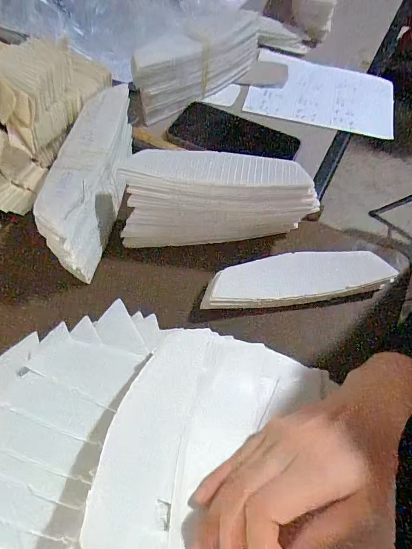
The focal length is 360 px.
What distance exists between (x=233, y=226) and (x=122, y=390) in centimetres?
19.3

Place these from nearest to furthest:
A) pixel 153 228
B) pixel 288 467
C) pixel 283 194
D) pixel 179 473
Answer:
pixel 288 467
pixel 179 473
pixel 283 194
pixel 153 228

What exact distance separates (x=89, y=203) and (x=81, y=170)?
4.1cm

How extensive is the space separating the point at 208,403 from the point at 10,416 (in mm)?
157

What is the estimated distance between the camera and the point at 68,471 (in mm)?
270

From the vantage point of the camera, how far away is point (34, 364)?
307 mm

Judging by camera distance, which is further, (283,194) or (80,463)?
(283,194)

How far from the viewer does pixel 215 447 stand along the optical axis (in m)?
0.27

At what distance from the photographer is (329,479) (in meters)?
0.20

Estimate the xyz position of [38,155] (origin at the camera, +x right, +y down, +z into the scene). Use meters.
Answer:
(-0.189, -0.134, 0.405)

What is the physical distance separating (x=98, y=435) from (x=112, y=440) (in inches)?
1.57

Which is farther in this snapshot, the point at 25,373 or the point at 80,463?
the point at 25,373

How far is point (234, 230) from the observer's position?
38.4cm

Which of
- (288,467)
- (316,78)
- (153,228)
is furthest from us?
(316,78)

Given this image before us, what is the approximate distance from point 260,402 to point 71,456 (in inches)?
5.98

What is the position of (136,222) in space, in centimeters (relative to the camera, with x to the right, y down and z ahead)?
(-7.2, -5.4, 37.5)

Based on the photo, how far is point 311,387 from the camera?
301 mm

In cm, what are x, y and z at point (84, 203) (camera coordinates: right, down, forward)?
(-11.7, -6.8, 34.7)

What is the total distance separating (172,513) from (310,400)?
0.438 ft

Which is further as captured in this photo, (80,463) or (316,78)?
(316,78)

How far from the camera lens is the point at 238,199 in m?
0.35

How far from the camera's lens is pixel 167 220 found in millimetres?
372

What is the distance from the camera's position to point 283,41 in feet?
1.94
